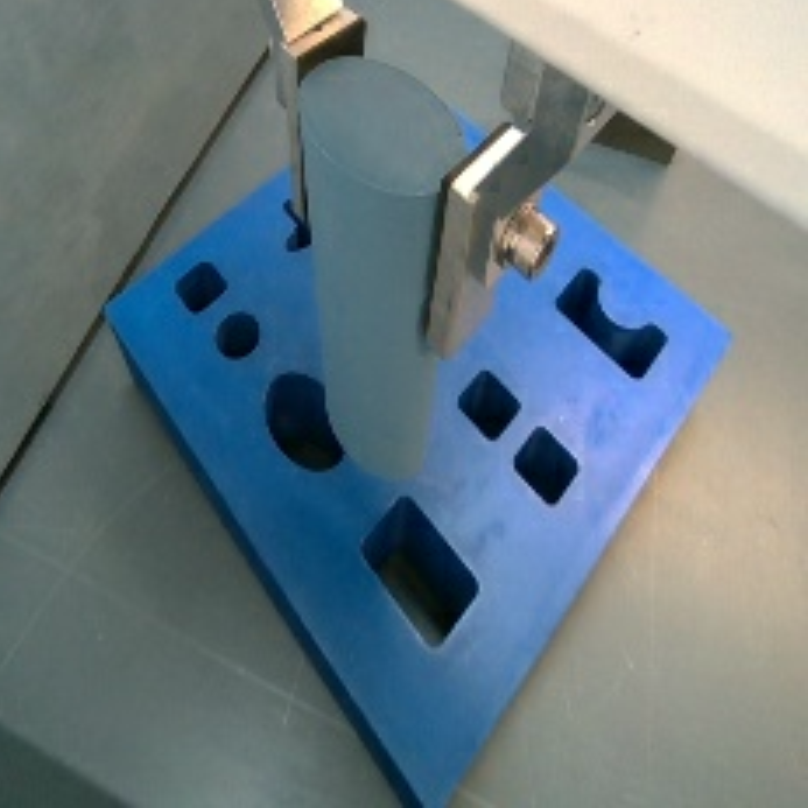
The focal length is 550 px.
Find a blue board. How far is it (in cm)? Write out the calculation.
Position in the image: (428, 599)
Edges: (252, 559), (673, 289)
Apparent size = √((673 − 252)² + (559 − 289)²) = 500 px
Real size ≈ 23.8 cm
Depth = focal length × real size / apparent size = 550 × 23.8 / 500 = 26.2 cm
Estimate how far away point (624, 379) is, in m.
0.263
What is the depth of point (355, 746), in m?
0.238
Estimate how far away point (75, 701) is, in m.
0.245
